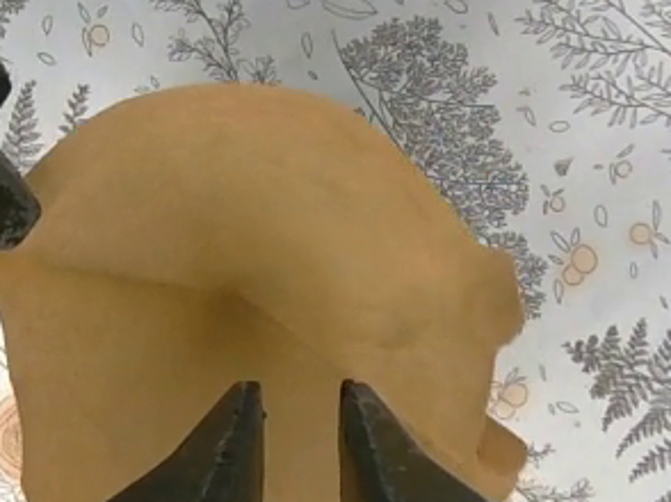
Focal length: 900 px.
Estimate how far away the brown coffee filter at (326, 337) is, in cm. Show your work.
Actual size ≈ 9.8 cm
Opposite edges: (18, 401), (521, 298)
Size in the image = √((521 − 18)² + (401 − 298)²) = 513 px
Distance = focal length × actual size ÷ size in the image = 900 × 9.8 ÷ 513 = 17.2 cm
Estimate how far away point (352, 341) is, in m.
0.205
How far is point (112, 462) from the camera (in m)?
0.182
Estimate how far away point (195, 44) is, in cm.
33.0
